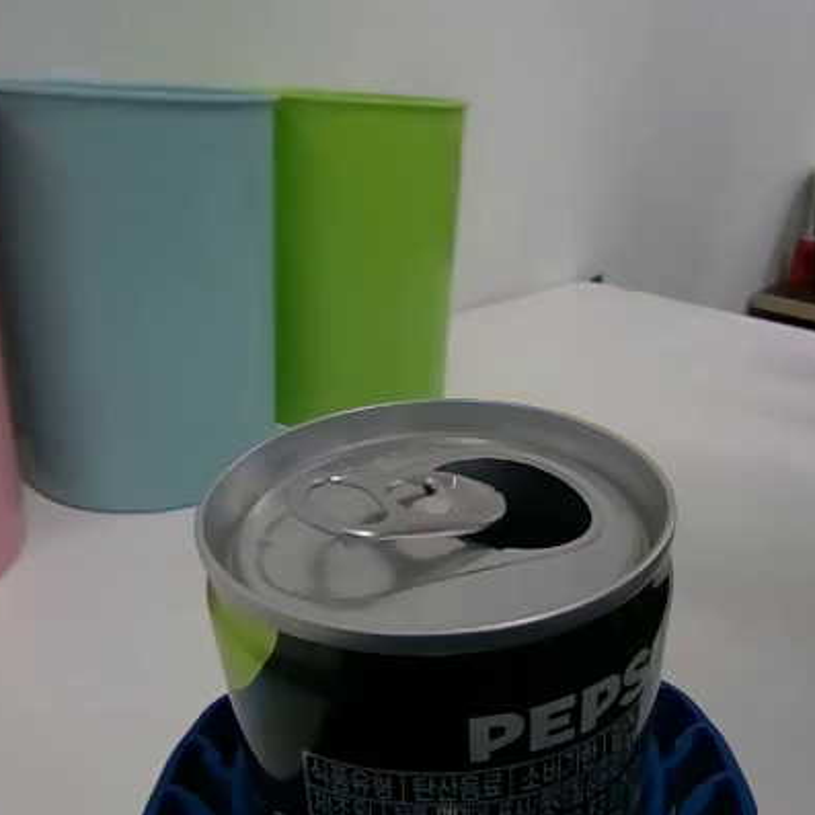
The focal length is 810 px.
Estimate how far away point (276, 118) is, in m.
0.486
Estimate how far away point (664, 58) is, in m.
1.049
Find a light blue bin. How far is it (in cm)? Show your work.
Location: (134, 269)
Edge pixels: (124, 87), (124, 510)
Size in pixels = 510 − 87 = 423 px
True size ≈ 22.5 cm
Depth = focal length × true size / size in pixels = 810 × 22.5 / 423 = 43.1 cm
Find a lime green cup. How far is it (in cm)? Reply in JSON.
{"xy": [364, 210], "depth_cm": 51.2}
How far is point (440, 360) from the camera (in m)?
0.608
